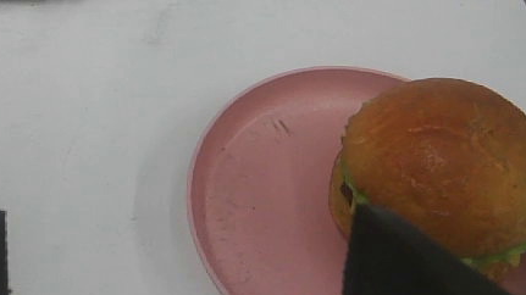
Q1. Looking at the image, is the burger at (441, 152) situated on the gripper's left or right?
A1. right

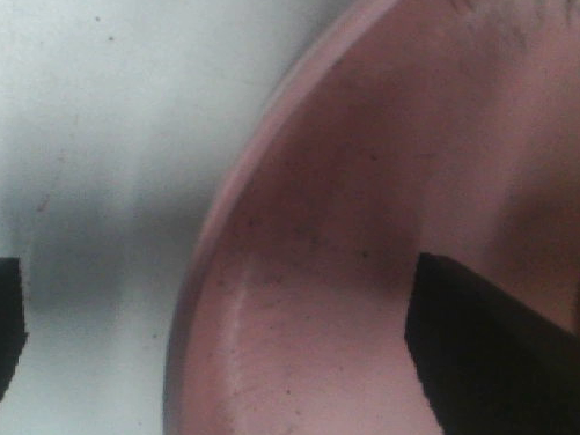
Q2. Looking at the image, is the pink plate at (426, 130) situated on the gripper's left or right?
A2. right

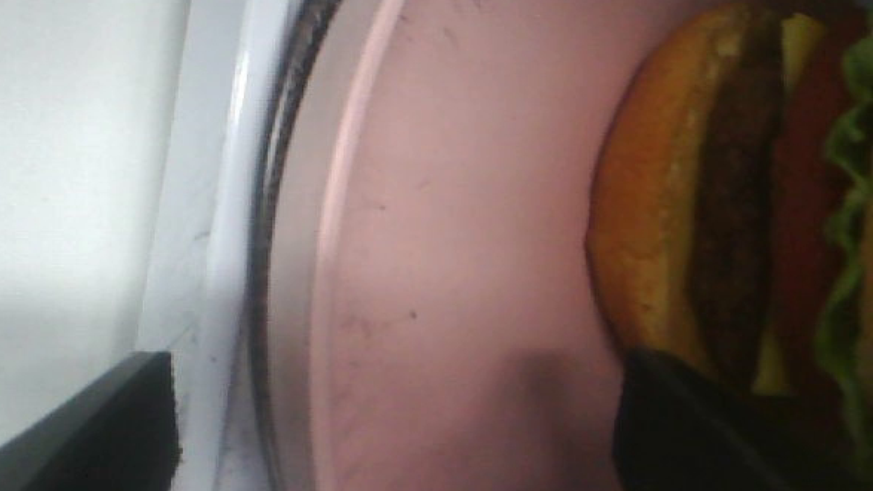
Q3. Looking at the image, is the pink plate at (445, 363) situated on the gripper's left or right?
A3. right

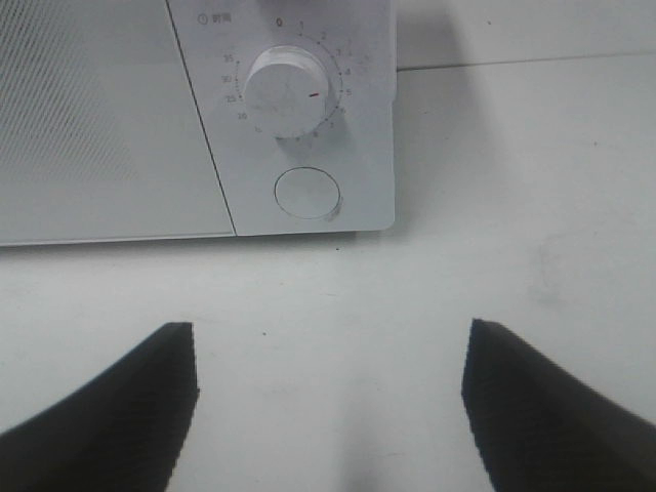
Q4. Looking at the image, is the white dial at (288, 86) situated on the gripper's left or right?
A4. left

